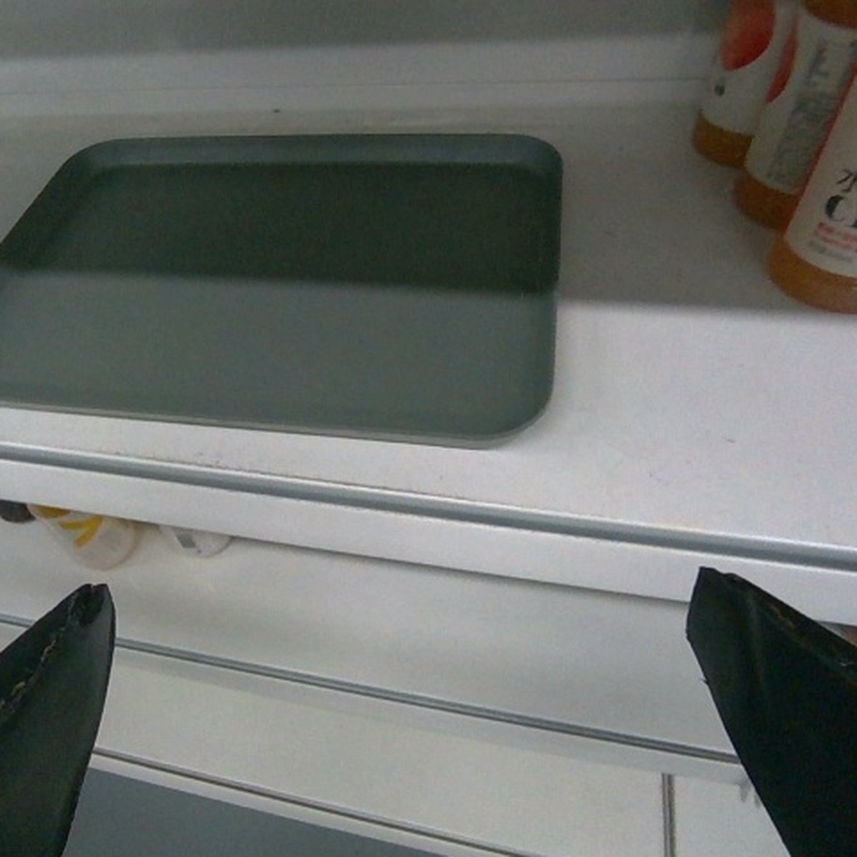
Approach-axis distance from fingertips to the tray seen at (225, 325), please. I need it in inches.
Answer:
12 in.
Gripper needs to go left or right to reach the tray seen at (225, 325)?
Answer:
Left.
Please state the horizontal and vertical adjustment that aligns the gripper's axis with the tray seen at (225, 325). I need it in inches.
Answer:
Left: 3 in, down: 3 in.
